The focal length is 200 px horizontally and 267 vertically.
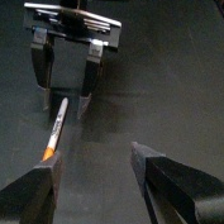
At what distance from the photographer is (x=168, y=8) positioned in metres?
0.56

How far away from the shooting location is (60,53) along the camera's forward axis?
41.6 cm

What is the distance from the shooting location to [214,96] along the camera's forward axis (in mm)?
406

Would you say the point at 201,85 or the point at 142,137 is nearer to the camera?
the point at 142,137

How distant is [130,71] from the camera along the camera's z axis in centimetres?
41.5

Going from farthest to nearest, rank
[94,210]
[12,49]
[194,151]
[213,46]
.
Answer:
1. [213,46]
2. [12,49]
3. [194,151]
4. [94,210]

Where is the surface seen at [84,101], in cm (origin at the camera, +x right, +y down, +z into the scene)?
(-4.2, -1.1, 29.7)

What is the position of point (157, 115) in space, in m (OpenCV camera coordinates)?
(0.080, 0.005, 0.363)

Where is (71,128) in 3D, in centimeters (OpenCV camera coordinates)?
(-6.8, 2.1, 32.5)

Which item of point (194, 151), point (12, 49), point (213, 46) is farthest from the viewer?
point (213, 46)

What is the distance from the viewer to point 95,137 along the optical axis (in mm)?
324

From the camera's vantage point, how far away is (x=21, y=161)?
0.930 ft

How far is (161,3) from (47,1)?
30.9 cm

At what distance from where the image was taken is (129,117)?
354mm

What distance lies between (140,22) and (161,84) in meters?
0.17

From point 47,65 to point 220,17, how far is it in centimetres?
48.5

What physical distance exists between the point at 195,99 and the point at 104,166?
0.21 m

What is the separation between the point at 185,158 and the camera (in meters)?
0.33

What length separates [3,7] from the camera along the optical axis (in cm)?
48.5

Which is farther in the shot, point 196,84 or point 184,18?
point 184,18

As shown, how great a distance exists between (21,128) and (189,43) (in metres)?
0.40

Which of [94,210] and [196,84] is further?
[196,84]
